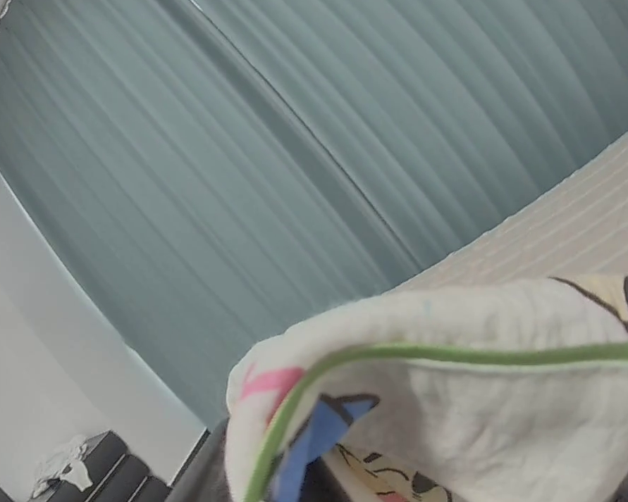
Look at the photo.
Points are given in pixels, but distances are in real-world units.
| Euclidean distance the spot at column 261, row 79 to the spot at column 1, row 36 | 1.79 m |
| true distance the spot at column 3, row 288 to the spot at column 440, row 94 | 2.32 m |
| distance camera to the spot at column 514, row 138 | 1.30 m |
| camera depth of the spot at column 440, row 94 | 1.30 m |
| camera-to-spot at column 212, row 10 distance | 1.29 m |
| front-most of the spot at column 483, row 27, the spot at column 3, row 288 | the spot at column 483, row 27 |
